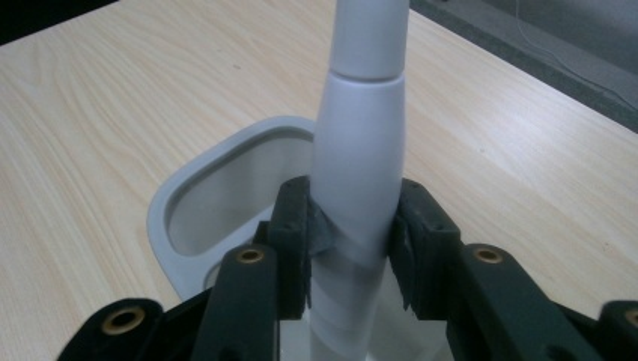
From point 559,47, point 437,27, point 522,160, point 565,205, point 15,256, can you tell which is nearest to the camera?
point 15,256

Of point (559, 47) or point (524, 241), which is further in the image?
point (559, 47)

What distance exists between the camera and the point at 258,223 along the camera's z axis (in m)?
0.091

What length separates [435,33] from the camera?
34.3cm

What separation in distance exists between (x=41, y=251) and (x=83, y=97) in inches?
5.71

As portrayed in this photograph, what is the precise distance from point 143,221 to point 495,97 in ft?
1.023

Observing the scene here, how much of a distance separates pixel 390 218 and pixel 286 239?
0.104 ft

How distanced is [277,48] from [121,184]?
0.192m

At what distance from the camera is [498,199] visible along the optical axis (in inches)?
9.58

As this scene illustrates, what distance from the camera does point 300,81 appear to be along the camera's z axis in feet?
0.995

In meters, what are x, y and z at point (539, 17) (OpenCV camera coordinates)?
(0.933, -0.689, 1.369)

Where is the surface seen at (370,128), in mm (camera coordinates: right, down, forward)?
(12, -12, 76)

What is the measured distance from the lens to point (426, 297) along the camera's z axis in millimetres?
75

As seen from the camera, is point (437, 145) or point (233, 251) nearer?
point (233, 251)

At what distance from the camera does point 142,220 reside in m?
0.231

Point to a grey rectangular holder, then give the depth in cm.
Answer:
(218, 196), 13.5 cm

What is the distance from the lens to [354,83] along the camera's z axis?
7.3 cm

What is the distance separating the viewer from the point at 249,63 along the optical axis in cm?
31.6
